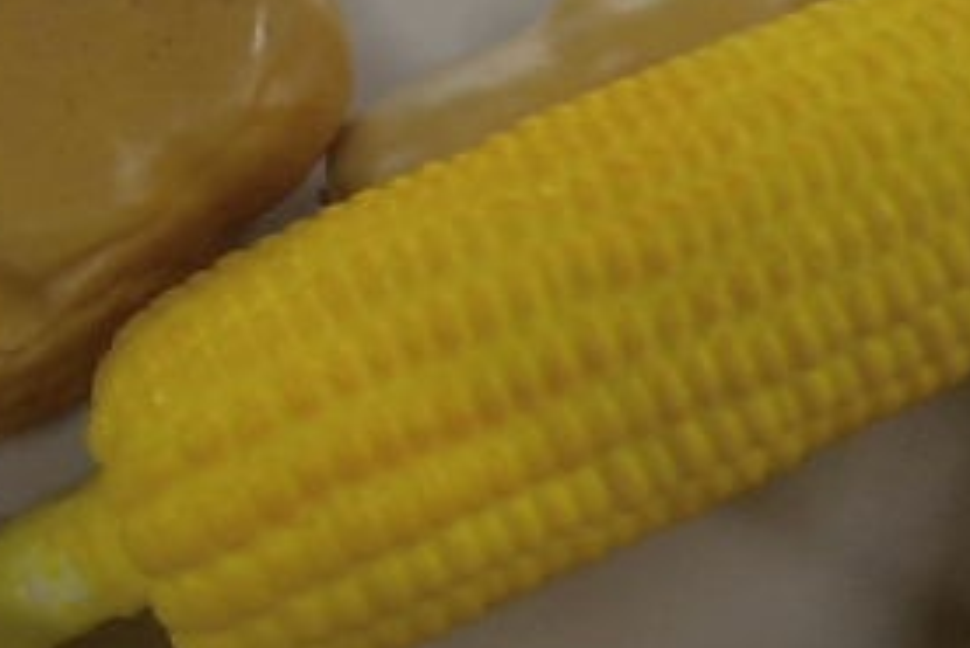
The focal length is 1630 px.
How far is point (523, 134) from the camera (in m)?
0.17
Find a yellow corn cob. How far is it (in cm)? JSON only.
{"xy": [600, 320], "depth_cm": 16.0}
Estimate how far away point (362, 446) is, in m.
0.16
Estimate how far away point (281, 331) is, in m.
0.16
